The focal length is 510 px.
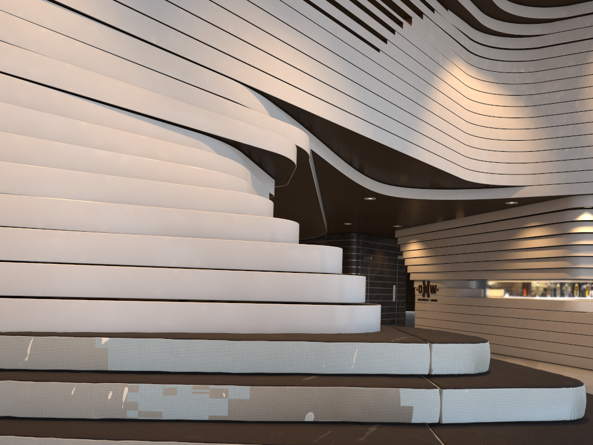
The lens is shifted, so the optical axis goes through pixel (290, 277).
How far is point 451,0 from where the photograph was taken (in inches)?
280

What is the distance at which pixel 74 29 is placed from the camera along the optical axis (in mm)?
3240

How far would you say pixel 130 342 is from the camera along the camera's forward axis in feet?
7.99

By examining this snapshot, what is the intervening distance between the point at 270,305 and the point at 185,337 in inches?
21.3

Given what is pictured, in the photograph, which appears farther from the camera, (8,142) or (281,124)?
(281,124)

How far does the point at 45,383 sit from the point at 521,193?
771 cm

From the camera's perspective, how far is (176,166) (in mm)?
3418

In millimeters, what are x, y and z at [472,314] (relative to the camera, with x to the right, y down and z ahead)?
(3761, 754, 10534)

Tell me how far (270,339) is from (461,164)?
20.1 ft

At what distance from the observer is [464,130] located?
7.71 meters

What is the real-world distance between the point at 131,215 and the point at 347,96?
3.33 metres

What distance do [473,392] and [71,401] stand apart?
1812 mm

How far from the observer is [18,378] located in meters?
2.26

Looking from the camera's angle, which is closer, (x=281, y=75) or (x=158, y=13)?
(x=158, y=13)

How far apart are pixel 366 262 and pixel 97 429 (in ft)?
39.5

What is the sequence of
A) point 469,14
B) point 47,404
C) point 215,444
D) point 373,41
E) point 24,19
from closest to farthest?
point 215,444 < point 47,404 < point 24,19 < point 373,41 < point 469,14

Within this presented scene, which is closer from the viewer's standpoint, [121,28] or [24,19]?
[24,19]

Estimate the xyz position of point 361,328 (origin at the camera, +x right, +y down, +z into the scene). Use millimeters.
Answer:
(417, 296, 2994)

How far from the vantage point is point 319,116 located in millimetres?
5115

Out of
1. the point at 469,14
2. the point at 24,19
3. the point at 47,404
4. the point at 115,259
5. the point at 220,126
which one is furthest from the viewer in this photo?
the point at 469,14

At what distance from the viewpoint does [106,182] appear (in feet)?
9.79

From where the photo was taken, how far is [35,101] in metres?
3.03

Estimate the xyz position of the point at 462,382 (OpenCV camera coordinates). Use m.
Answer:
(0.83, 0.50, 2.46)
